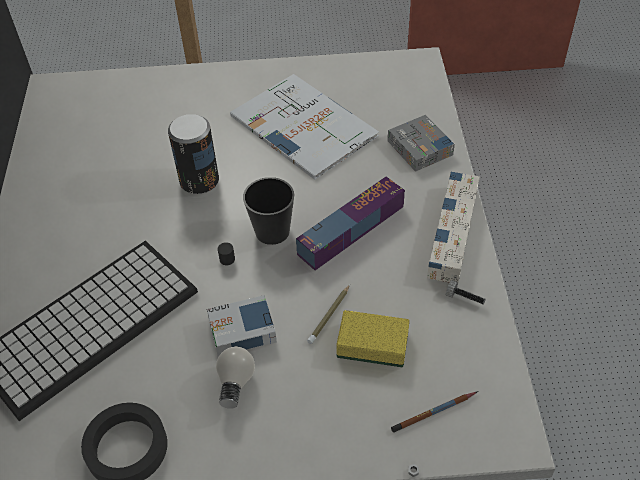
What depth does the camera see the book at x=304, y=125 at?
A) 79.0 in B) 55.6 in
-> B
What depth does the camera see the pen at x=431, y=412 at?
A) 86.2 in B) 41.4 in
-> B
What depth does the camera see the cup at x=270, y=201 at?
A) 30.1 in B) 81.4 in C) 49.5 in
-> C
What depth does the camera see point x=525, y=420 at?
A) 23.4 in B) 72.8 in C) 41.3 in D) 13.3 in
-> C
What depth does the camera see point x=147, y=472 at?
A) 128.5 in B) 39.5 in C) 71.2 in
-> B
What depth does the camera see point x=437, y=257 at?
A) 27.9 in B) 46.4 in
-> B
Of point x=105, y=290 and point x=272, y=46, which lies nearer to the camera?
A) point x=105, y=290 B) point x=272, y=46
-> A
depth of point x=474, y=166
A) 162.0 in B) 555.6 in C) 300.0 in D) 87.5 in
-> D
